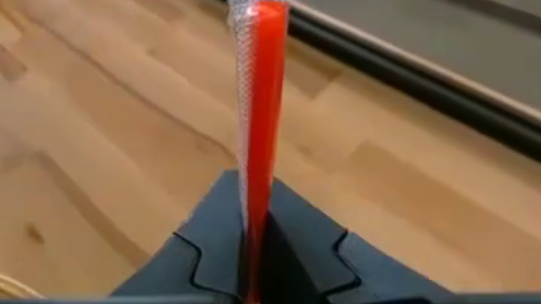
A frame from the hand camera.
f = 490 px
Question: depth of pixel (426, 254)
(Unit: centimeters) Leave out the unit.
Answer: 33.2

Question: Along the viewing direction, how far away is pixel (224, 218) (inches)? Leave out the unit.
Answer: 3.2

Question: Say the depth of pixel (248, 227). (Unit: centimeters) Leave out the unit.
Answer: 8.4

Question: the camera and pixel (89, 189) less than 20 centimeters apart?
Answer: No.

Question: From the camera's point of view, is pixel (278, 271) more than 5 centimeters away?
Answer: Yes.

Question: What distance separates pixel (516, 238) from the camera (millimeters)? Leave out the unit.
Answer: 334

